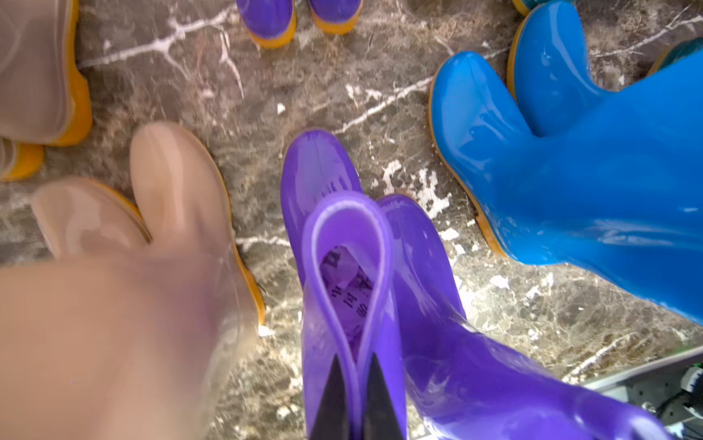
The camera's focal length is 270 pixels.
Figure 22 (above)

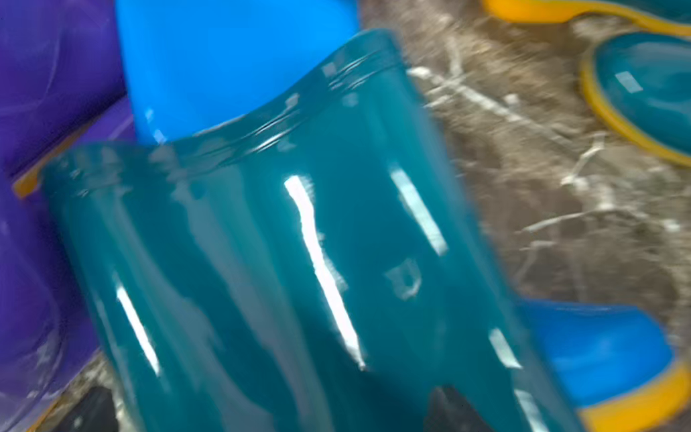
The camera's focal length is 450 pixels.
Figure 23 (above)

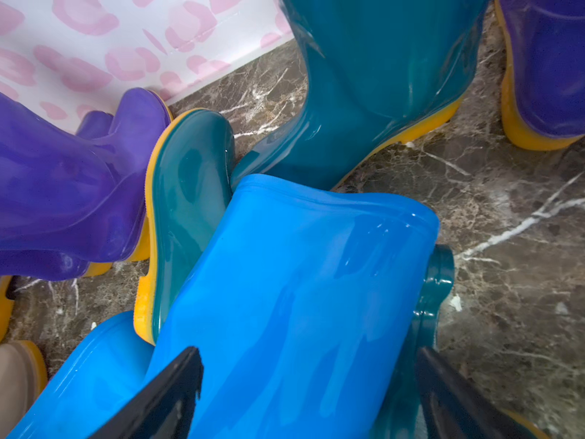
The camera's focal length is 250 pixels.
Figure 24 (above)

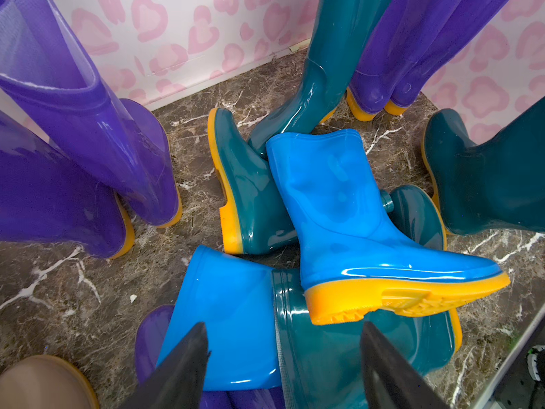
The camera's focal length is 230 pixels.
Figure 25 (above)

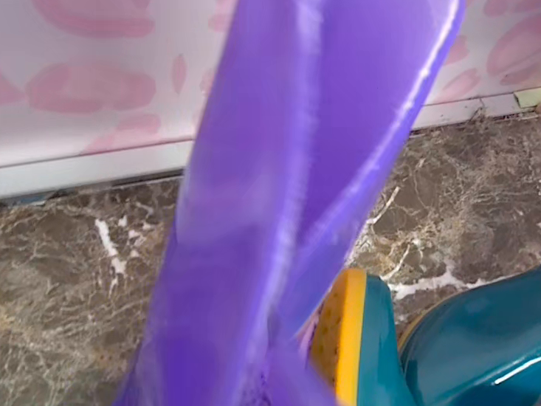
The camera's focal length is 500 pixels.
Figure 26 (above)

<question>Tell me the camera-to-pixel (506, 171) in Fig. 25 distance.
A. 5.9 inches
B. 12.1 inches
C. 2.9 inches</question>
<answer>B</answer>
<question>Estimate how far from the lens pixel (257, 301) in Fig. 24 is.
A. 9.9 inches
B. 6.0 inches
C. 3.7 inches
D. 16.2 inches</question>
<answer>B</answer>
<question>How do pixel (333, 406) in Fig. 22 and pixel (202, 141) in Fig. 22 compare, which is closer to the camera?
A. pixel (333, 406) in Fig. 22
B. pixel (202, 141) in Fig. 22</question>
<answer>A</answer>
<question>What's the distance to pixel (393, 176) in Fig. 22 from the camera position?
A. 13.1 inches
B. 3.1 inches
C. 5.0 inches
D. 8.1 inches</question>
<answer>A</answer>
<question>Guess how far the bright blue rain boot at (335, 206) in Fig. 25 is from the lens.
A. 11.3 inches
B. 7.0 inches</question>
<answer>A</answer>
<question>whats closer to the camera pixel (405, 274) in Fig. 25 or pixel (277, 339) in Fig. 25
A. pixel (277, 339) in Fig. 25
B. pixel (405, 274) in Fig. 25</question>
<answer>B</answer>
